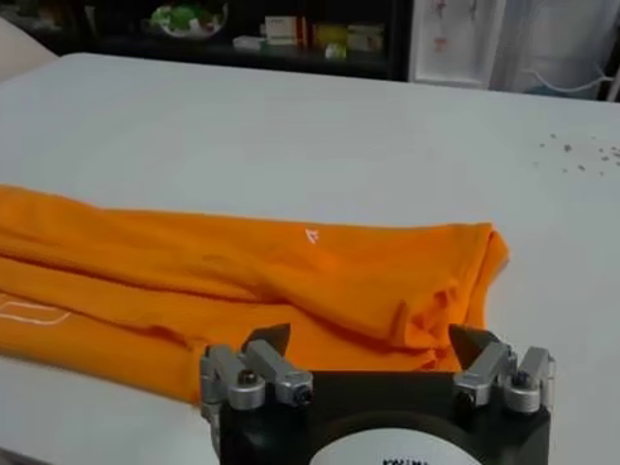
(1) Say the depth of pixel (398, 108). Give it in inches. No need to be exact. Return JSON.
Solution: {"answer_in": 22}
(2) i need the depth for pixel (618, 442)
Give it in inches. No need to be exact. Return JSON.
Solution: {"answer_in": 9}
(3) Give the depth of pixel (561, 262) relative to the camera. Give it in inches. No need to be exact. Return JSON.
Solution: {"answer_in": 13}
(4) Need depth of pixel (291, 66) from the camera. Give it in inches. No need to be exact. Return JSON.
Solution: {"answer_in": 70}
